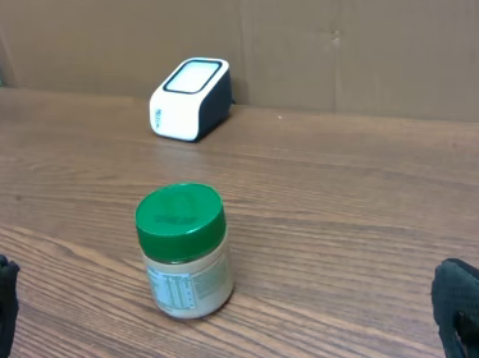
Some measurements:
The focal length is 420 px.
remaining stroke from the gripper tips to the green-lidded jar near (179, 212) - 18cm
the green-lidded jar near (179, 212) side-to-side offset from the jaws - 4cm to the left
